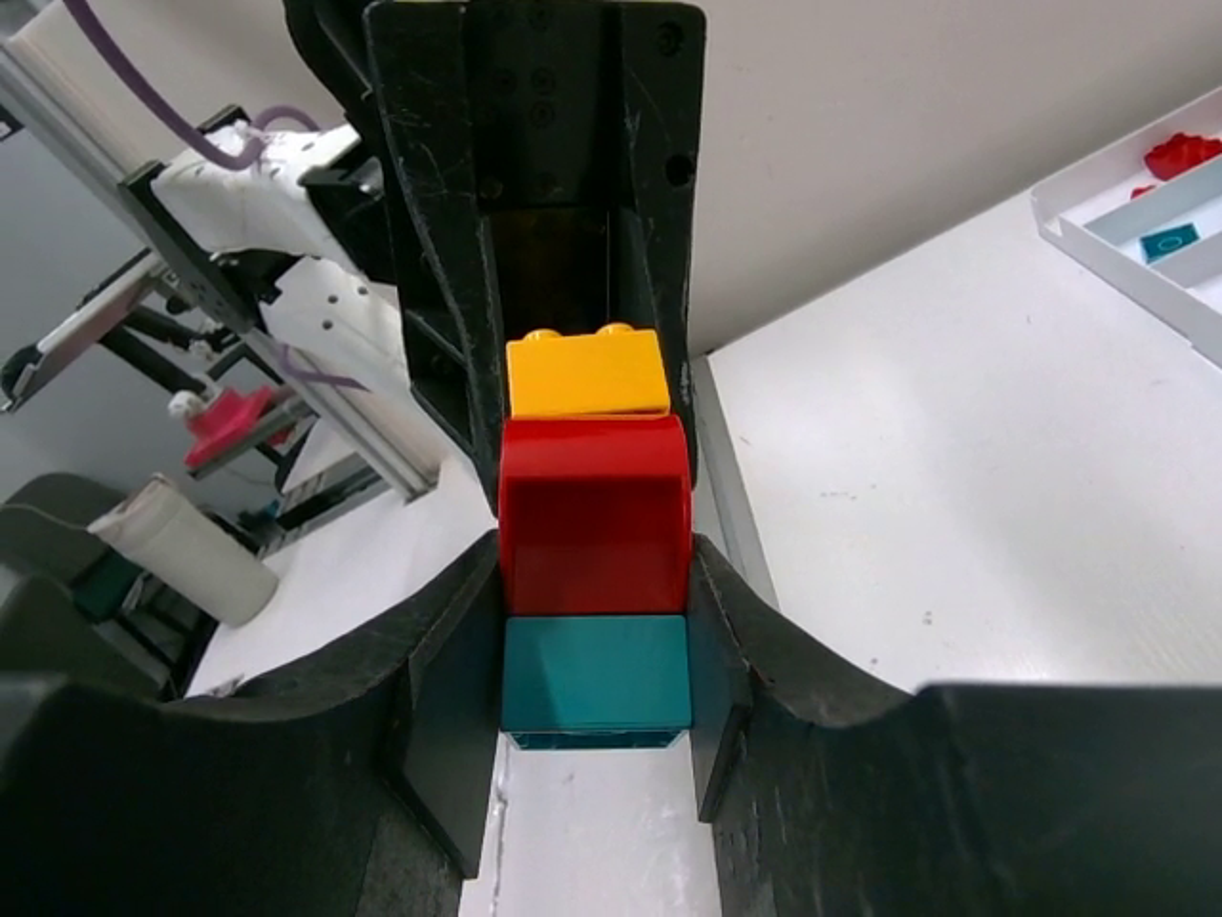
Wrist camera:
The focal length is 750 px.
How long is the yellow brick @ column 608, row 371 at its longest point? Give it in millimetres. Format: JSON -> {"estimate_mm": 30}
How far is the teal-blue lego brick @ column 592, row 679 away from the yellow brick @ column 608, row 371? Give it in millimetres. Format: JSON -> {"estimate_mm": 57}
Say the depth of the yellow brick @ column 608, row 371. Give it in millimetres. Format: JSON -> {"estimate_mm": 144}
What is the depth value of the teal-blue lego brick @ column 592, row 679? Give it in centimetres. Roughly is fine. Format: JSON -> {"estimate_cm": 12}
